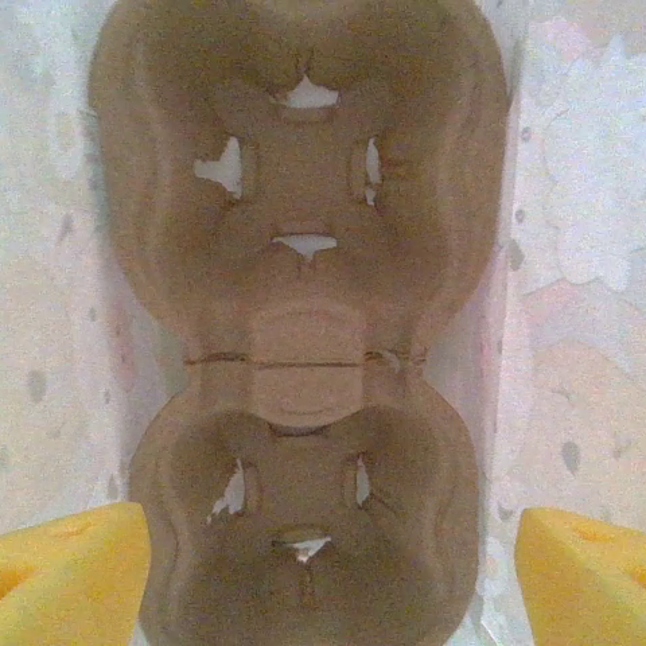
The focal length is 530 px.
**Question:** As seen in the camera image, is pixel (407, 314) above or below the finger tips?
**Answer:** above

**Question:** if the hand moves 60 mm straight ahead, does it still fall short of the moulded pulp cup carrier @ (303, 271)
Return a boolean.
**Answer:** true

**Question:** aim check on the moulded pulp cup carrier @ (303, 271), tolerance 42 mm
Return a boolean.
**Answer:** true

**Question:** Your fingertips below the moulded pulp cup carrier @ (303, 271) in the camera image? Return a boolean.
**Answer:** true

